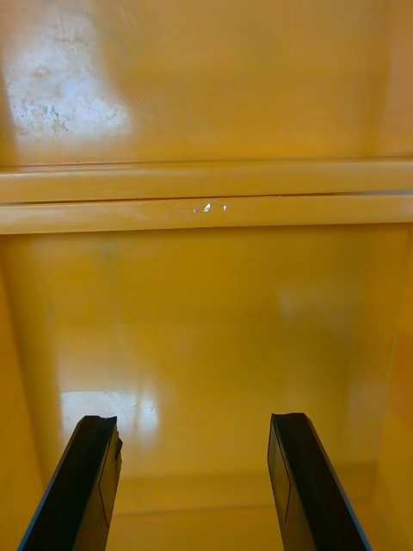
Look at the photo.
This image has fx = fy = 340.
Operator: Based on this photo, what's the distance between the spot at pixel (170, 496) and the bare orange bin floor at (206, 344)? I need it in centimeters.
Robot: 15.7
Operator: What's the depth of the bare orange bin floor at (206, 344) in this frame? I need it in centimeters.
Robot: 26.7
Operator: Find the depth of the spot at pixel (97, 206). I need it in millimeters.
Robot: 173
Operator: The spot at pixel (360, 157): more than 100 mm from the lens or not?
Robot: Yep.
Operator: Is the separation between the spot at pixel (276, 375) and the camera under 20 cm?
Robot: Nope.
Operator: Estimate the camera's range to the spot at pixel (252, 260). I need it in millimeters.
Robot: 250
